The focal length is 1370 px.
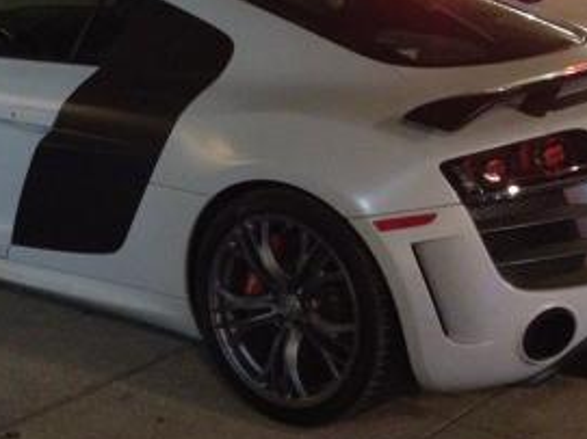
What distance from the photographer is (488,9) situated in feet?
16.3

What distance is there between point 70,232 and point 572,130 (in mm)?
1699

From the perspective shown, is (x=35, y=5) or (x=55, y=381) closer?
(x=55, y=381)

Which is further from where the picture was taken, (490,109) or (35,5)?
(35,5)

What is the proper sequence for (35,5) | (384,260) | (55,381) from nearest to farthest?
(384,260) < (55,381) < (35,5)

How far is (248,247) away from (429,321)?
2.05 feet

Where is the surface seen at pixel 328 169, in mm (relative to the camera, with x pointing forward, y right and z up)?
(3801, 96, 139)

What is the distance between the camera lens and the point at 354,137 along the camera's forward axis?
3.83 m

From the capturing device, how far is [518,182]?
12.4 ft

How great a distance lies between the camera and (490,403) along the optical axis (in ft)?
14.1

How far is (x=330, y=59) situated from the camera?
4.21 meters

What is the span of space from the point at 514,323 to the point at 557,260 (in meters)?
0.23

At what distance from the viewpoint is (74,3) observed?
4.97 metres

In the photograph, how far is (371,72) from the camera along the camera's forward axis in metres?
4.15

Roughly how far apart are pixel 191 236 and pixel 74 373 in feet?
2.30

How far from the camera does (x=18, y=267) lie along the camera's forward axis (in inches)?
187

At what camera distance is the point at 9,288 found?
5.28m

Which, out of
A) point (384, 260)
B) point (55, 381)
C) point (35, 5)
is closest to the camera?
point (384, 260)

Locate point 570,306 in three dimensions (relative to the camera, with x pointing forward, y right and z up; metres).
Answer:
(3.78, 0.76, -0.24)

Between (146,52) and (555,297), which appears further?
(146,52)

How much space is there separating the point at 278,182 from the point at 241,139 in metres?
0.21

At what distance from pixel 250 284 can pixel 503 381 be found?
81cm

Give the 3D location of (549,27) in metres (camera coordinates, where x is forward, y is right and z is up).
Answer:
(4.90, 0.92, 0.69)
